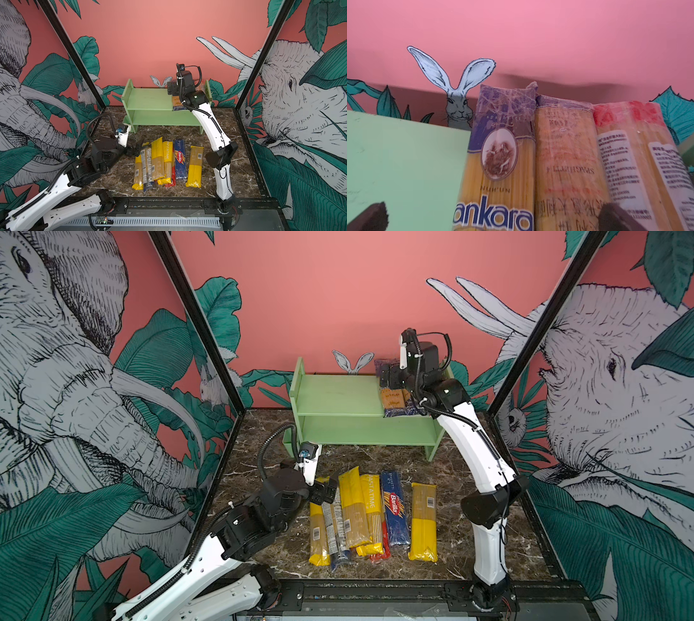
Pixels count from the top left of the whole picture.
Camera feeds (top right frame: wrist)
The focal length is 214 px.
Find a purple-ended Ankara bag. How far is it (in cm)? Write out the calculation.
Position in the image: (496, 182)
Opposite edges: (463, 179), (534, 180)
Apparent size = √((534 - 463)² + (180 - 179)²) = 71 px
True size ≈ 7.0 cm
Distance from the camera = focal length × true size / apparent size = 214 × 7.0 / 71 = 21.1 cm
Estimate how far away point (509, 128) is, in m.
0.244
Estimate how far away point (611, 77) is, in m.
0.359
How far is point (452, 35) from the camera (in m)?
0.365
